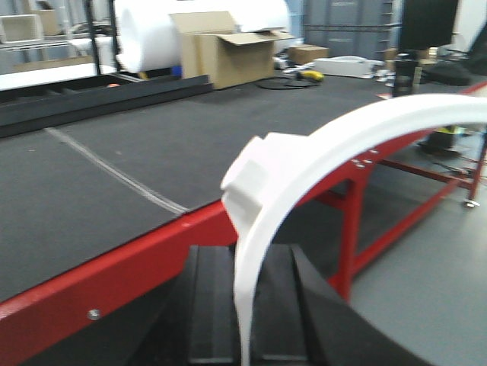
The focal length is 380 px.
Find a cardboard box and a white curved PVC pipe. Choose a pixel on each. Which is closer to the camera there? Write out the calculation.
Cardboard box: at (312, 52), depth ≈ 267.7 cm
White curved PVC pipe: at (278, 167), depth ≈ 10.2 cm
Comparison: 10.2 < 267.7
Closer: white curved PVC pipe
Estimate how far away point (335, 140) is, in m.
0.10
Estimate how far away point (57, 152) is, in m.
1.01
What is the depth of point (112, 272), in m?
0.58
